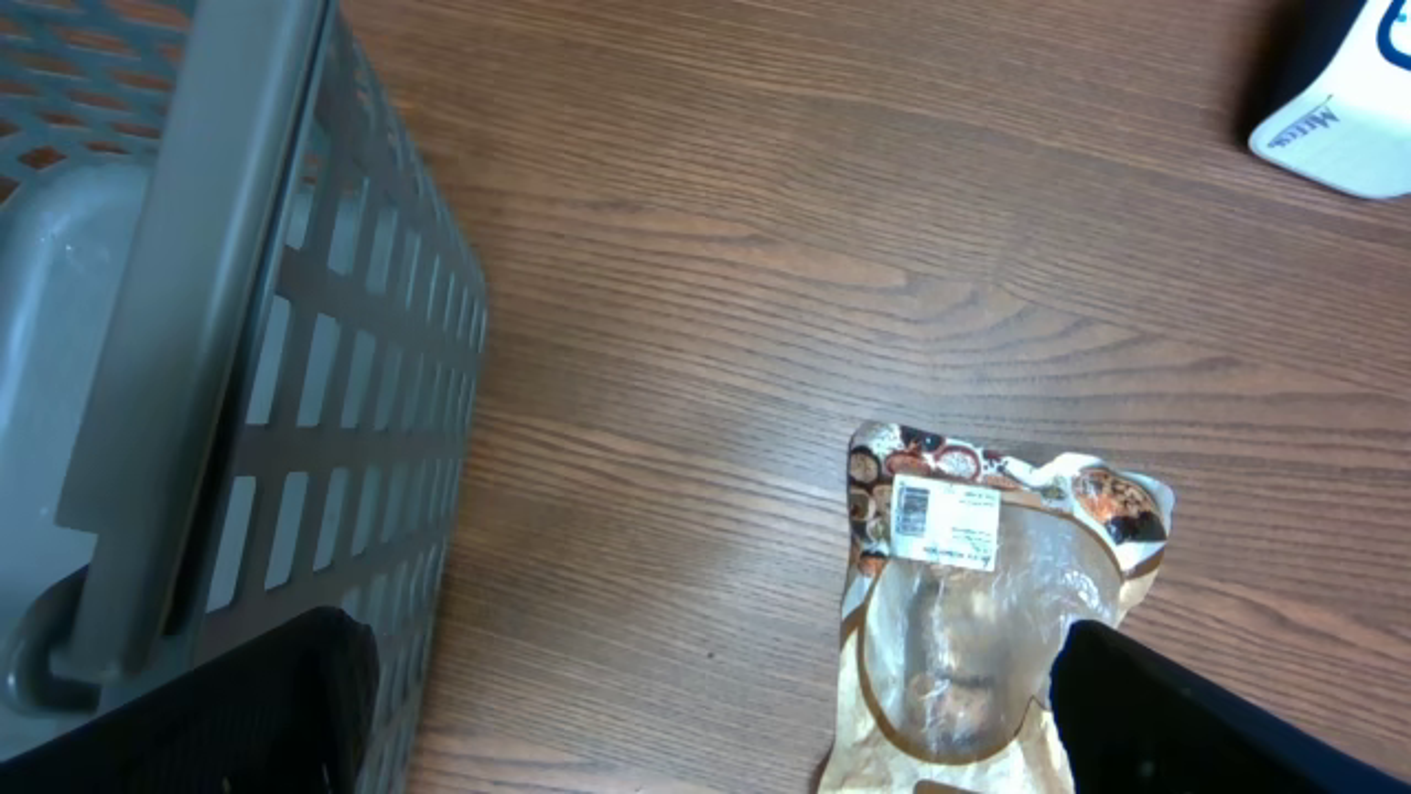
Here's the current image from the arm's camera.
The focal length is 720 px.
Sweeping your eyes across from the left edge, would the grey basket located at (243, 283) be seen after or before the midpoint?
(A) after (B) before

B

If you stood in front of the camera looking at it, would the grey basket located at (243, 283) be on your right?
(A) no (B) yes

B

